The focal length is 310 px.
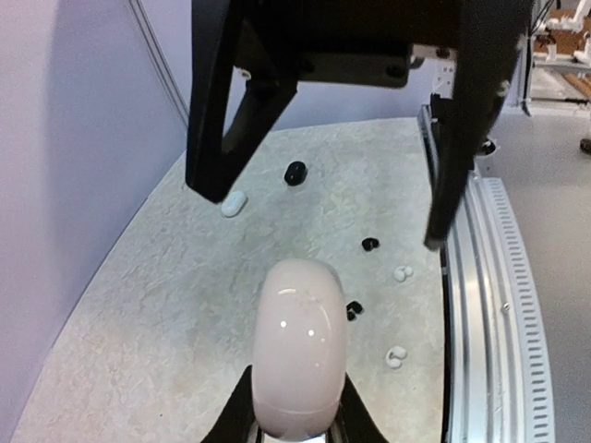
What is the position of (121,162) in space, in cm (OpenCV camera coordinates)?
(-44.7, -14.3, 73.3)

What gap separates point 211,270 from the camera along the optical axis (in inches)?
21.21

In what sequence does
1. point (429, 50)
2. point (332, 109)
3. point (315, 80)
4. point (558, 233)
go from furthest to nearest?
point (332, 109) > point (558, 233) > point (315, 80) > point (429, 50)

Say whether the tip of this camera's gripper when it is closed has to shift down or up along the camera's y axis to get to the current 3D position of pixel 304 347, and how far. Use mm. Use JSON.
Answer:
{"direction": "up", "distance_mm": 27}

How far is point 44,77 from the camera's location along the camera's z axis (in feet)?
1.622

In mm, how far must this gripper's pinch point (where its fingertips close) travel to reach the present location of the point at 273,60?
113

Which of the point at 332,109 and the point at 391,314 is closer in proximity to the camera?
the point at 391,314

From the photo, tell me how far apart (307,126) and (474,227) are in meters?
0.533

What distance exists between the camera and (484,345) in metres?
0.319

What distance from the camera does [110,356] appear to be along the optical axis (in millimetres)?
448

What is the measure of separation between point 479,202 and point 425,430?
38.2 centimetres

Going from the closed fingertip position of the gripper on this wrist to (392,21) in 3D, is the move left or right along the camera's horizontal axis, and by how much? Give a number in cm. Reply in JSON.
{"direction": "right", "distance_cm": 3.6}

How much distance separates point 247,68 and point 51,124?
67.3 cm

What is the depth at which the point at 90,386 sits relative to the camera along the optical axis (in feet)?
1.338

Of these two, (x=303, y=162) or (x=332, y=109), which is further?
(x=332, y=109)

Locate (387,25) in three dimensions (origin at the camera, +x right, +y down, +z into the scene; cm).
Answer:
(3.5, -7.1, 9.8)

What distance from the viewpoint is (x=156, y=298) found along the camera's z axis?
52.2cm

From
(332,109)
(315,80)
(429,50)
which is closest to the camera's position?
(429,50)

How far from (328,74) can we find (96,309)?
2.090ft

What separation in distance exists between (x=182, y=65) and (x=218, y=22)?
36.54 inches

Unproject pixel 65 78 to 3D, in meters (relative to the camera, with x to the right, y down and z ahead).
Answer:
(-0.525, -0.321, 0.547)

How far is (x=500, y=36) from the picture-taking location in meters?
0.053

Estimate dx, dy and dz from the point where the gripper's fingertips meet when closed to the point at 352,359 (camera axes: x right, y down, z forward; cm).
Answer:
(7.5, 12.5, 27.0)

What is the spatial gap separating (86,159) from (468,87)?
782mm

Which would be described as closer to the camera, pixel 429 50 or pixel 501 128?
pixel 429 50

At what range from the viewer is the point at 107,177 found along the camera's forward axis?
0.689 meters

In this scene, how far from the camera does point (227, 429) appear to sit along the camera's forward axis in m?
0.061
